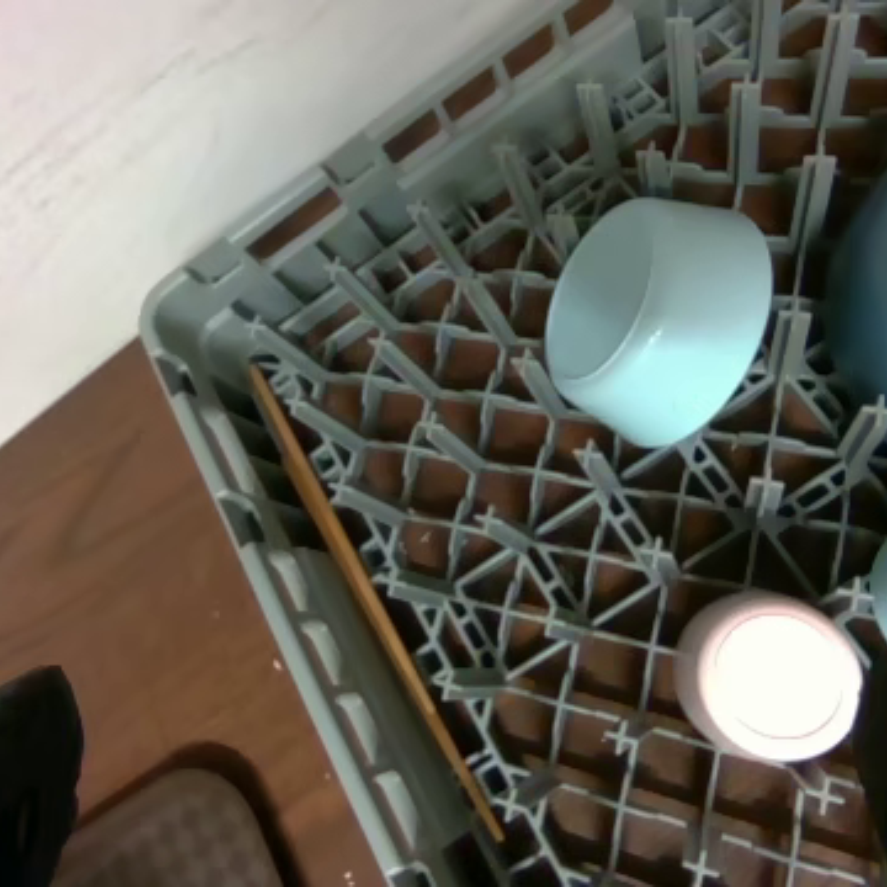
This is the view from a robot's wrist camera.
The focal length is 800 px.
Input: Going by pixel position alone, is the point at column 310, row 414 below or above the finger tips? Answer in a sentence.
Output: The point at column 310, row 414 appears above the finger tips in the frame.
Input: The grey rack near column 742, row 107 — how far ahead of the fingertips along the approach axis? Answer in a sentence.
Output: Measured along the approach axis, the fingertips are short of the grey rack near column 742, row 107 by 34.1 cm.
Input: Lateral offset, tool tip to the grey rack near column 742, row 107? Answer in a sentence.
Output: I need to move sideways to line up with the grey rack near column 742, row 107, and the move is 13.8 cm right.
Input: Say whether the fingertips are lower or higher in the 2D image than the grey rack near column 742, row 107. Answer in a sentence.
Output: In the 2D image, the fingertips appear lower than the grey rack near column 742, row 107.
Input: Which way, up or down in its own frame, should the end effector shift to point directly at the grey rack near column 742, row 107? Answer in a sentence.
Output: For pointing at the grey rack near column 742, row 107, the required vertical shift in the tool frame is up.
